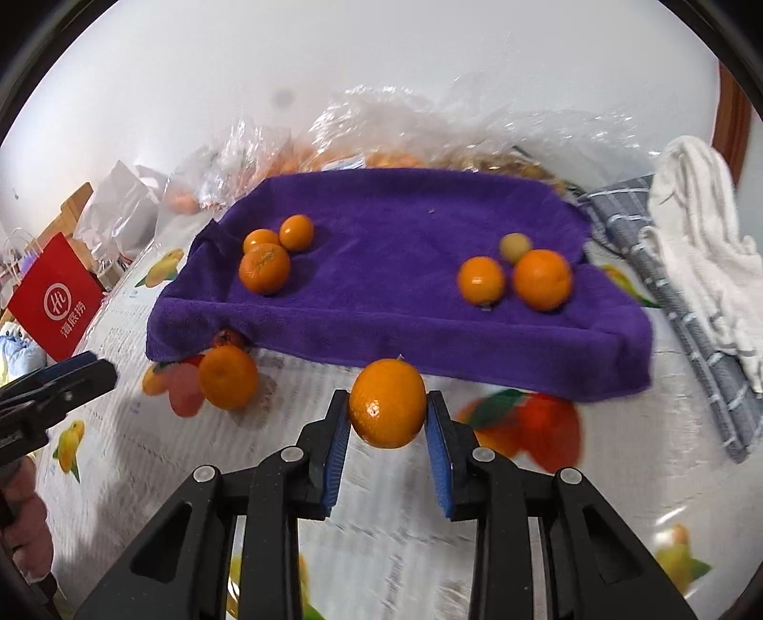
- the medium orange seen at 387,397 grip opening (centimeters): 3
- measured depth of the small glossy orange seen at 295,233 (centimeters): 24
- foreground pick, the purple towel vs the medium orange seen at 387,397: medium orange
